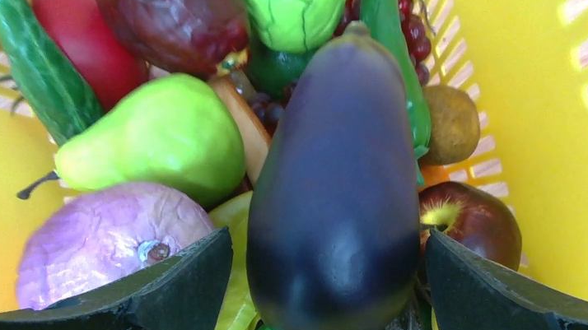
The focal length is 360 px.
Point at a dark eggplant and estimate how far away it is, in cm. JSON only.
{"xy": [333, 223], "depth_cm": 12.1}
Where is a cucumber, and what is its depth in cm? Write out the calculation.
Location: (54, 88)
Endpoints: (12, 76), (56, 45)
Size in pixels = √((56 - 12)² + (76 - 45)²) = 54 px
True size ≈ 2.4 cm
Distance = focal length · true size / size in pixels = 360 · 2.4 / 54 = 16.0 cm
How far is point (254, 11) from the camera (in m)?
0.21
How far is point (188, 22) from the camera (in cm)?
17.9
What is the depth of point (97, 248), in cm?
12.0
